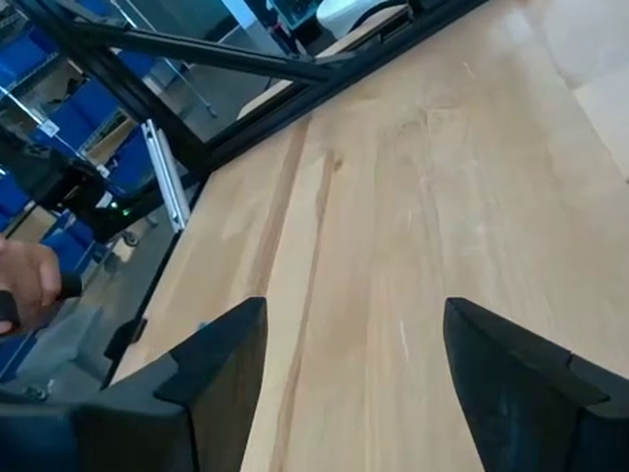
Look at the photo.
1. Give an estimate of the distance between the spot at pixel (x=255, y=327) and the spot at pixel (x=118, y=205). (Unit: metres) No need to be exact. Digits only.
0.72
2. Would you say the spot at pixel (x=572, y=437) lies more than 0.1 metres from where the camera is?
no
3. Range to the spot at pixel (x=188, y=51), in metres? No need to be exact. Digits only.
0.50
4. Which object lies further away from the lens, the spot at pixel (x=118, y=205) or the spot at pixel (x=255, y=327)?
spot at pixel (x=118, y=205)
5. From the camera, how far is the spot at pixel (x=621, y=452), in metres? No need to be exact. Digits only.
0.05
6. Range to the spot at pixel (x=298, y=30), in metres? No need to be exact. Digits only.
2.52
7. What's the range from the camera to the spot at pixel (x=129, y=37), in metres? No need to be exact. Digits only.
0.50
